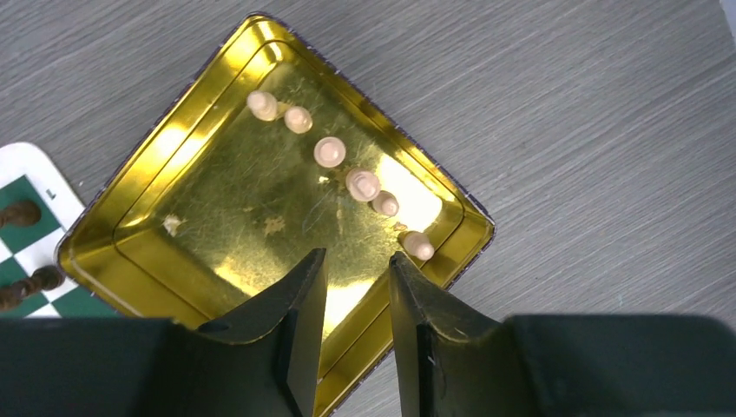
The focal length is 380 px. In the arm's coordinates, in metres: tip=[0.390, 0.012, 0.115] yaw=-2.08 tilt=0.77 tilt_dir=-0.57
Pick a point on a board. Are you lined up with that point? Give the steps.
Board: pixel (31, 180)
Going straight down, the gripper lands at: (349, 224)
Gap right in the image: about -0.197 m
Gap up in the image: about 0.030 m
Image right, in the arm's axes = (cos(yaw), sin(yaw)) = (cos(-2.08), sin(-2.08)) = (-0.487, -0.873)
Image up, in the arm's axes = (-sin(yaw), cos(yaw)) = (0.873, -0.487)
Move = gap right * image right + gap up * image up = -0.197 * (-0.487, -0.873) + 0.030 * (0.873, -0.487) = (0.122, 0.157) m
New position = tip + move = (0.390, 0.012) + (0.122, 0.157) = (0.512, 0.169) m
Length of the move = sqrt(0.122^2 + 0.157^2) = 0.199 m
Lined up (within 0.02 m)? 0.199 >= 0.02, so no
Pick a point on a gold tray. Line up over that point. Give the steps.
Gold tray: pixel (218, 204)
Going straight down, the gripper lands at: (349, 224)
Gap right in the image: about -0.084 m
Gap up in the image: about 0.014 m
Image right, in the arm's axes = (cos(yaw), sin(yaw)) = (cos(-2.08), sin(-2.08)) = (-0.487, -0.873)
Image up, in the arm's axes = (-sin(yaw), cos(yaw)) = (0.873, -0.487)
Move = gap right * image right + gap up * image up = -0.084 * (-0.487, -0.873) + 0.014 * (0.873, -0.487) = (0.053, 0.067) m
New position = tip + move = (0.390, 0.012) + (0.053, 0.067) = (0.443, 0.079) m
Length of the move = sqrt(0.053^2 + 0.067^2) = 0.085 m
Lined up before moving (within 0.02 m)? 0.085 >= 0.02, so no
